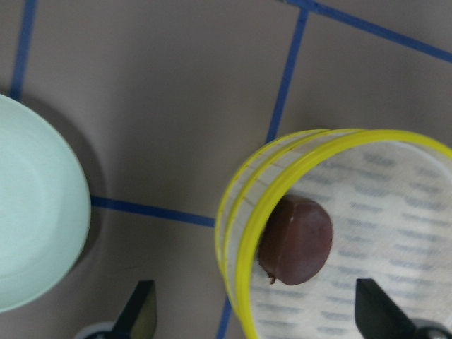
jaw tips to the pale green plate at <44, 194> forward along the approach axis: 15.0 cm
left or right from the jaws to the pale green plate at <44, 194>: left
